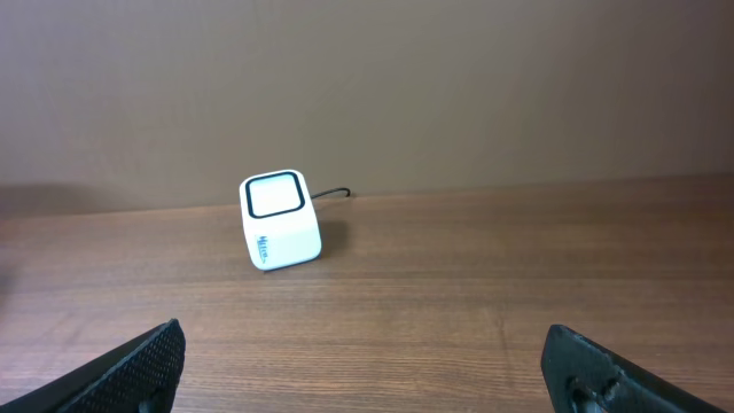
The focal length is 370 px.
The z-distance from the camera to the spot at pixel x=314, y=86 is 57.3 cm.
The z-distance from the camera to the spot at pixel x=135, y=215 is 68.7 cm.
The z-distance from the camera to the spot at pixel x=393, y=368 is 31.3 cm.
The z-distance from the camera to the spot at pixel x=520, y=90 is 54.2 cm.
